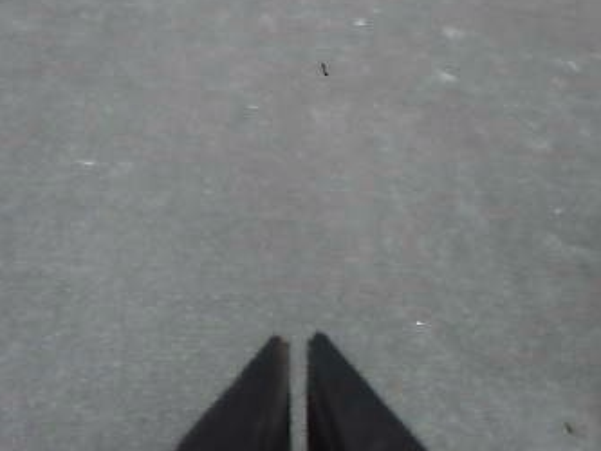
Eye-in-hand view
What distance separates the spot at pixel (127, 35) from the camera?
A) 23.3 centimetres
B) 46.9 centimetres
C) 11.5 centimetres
B) 46.9 centimetres
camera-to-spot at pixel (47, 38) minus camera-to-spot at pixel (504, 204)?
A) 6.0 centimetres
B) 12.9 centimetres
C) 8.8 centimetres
A) 6.0 centimetres
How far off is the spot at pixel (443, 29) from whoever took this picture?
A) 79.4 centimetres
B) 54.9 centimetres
B) 54.9 centimetres
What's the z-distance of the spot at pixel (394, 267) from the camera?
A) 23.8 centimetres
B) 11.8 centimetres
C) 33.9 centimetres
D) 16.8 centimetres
C) 33.9 centimetres
